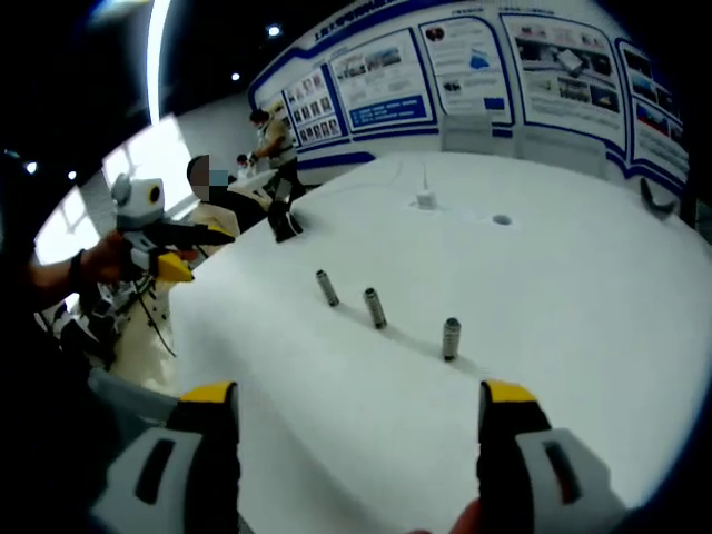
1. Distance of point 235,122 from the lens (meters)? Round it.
3.25 meters
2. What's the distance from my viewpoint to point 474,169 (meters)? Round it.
0.65 meters
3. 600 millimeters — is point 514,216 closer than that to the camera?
yes
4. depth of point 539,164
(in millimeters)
623 millimeters
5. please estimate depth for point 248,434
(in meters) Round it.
0.19 meters
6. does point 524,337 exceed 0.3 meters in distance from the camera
no
